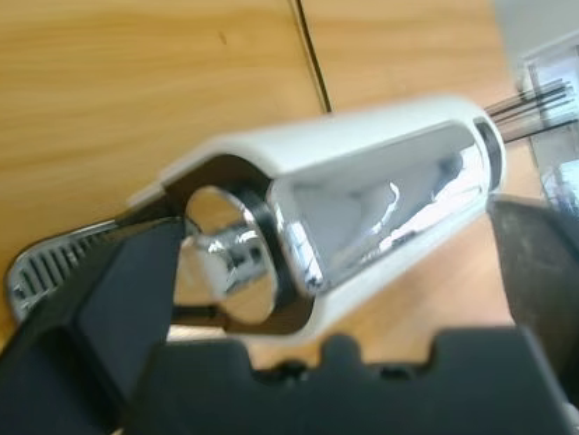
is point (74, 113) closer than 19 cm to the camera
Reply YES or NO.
NO

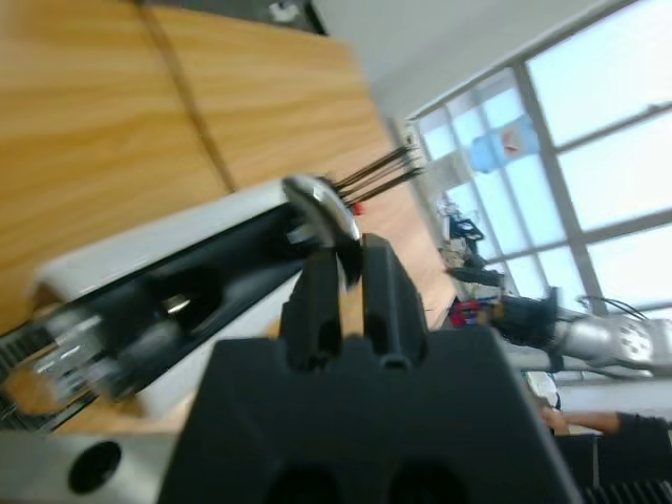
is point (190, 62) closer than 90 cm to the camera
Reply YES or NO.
YES

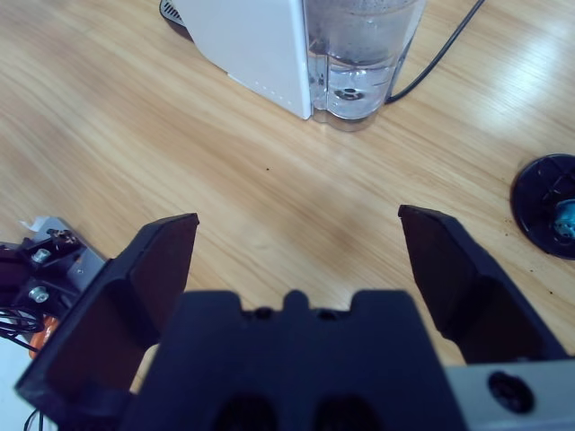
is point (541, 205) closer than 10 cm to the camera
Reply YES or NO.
NO

